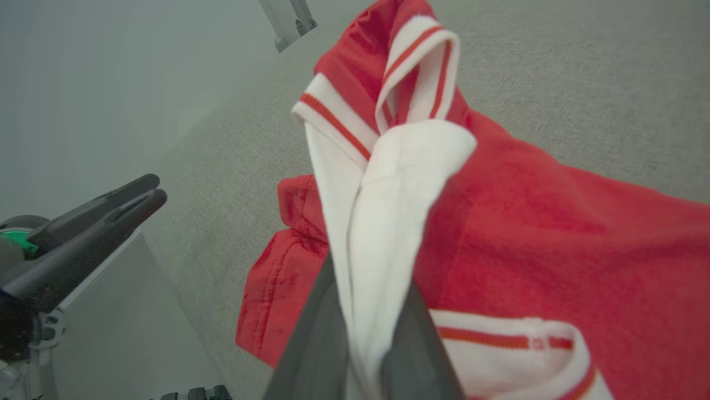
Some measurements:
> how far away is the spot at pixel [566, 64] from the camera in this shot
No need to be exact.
Approximately 0.21 meters
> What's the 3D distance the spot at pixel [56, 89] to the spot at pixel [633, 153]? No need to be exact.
Approximately 0.80 meters
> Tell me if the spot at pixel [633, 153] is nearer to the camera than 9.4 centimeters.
No
